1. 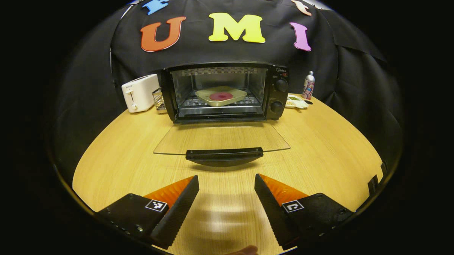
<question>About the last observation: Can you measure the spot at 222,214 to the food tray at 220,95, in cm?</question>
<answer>~37.4 centimeters</answer>
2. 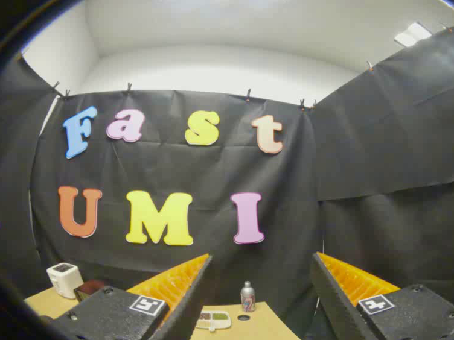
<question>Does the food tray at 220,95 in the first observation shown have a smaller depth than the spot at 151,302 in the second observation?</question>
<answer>No</answer>
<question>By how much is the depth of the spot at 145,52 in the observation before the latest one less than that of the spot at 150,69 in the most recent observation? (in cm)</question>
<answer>108.3 centimeters</answer>
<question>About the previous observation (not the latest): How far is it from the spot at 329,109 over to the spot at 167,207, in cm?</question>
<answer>~75.8 centimeters</answer>
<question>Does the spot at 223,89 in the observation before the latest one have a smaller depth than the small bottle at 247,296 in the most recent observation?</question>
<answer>Yes</answer>
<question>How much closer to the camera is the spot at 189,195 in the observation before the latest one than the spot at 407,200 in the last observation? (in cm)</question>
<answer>38.4 centimeters</answer>
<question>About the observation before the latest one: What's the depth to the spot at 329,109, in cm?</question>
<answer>~47.6 centimeters</answer>
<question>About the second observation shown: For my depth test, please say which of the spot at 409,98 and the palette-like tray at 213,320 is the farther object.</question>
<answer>The palette-like tray at 213,320</answer>
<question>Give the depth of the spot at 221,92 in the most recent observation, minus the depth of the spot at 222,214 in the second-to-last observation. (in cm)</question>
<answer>104.2 centimeters</answer>
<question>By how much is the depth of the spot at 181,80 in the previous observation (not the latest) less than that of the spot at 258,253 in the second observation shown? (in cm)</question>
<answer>63.1 centimeters</answer>
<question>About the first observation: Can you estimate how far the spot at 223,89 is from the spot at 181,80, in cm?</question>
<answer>~18.1 centimeters</answer>
